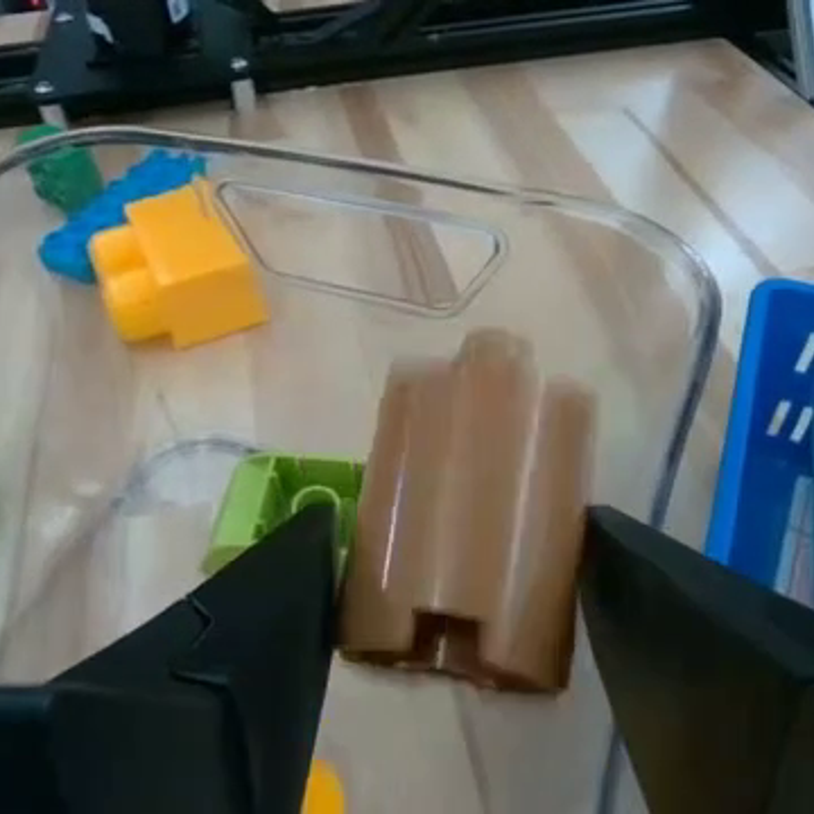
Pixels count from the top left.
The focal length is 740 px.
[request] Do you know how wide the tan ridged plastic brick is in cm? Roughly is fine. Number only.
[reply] 3
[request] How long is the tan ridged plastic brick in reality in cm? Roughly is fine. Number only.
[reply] 4
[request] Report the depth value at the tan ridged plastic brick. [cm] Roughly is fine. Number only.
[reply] 9
